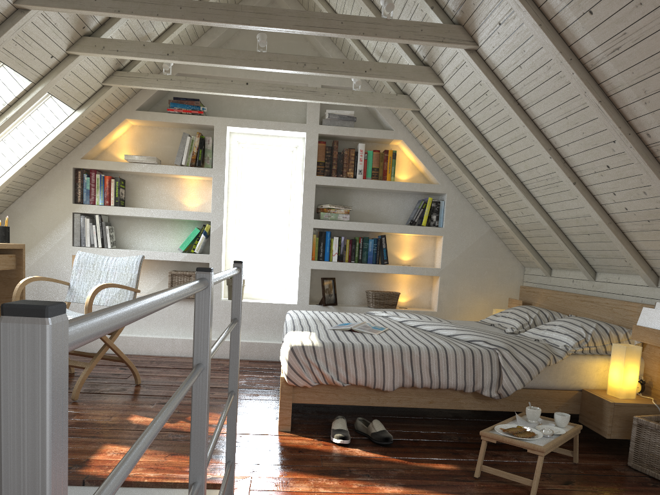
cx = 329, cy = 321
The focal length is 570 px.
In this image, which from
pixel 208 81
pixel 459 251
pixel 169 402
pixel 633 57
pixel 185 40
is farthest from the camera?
pixel 459 251

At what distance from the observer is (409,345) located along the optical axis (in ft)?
8.99

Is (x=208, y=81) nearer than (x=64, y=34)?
No

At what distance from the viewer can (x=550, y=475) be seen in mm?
2384

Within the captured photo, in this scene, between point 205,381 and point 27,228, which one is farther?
point 27,228

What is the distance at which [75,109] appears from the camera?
3730 mm

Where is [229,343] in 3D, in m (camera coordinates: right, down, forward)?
(-0.79, 0.18, 4.42)

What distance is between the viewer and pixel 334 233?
183 inches

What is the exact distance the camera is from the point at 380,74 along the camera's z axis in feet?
10.6

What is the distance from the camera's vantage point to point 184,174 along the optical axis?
431 centimetres

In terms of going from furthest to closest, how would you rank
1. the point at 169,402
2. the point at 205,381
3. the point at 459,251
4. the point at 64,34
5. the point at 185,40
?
the point at 459,251
the point at 185,40
the point at 64,34
the point at 205,381
the point at 169,402

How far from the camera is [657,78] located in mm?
1917

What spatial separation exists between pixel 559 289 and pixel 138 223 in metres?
3.24

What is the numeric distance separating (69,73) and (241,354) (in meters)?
2.21

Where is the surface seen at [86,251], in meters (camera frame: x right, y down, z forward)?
(-1.86, -0.54, 4.33)

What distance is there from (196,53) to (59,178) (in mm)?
1748

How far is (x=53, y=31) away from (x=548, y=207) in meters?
2.86

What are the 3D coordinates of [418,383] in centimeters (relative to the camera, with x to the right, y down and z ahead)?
(42, 30, 271)

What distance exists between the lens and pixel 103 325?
1.58 ft

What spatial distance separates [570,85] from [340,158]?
2.29m

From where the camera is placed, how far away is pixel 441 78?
128 inches

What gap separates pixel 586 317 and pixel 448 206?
1.52 metres

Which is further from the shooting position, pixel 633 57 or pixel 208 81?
pixel 208 81
